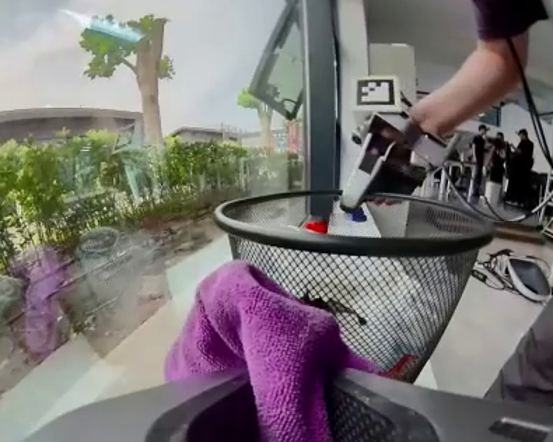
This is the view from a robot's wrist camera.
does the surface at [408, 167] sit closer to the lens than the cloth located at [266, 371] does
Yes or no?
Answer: no
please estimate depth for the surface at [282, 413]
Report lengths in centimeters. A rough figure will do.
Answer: 6
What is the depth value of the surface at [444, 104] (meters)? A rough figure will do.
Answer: 0.24
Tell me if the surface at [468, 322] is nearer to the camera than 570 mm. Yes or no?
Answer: no
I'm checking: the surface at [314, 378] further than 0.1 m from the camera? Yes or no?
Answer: no
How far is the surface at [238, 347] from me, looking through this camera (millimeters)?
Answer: 76
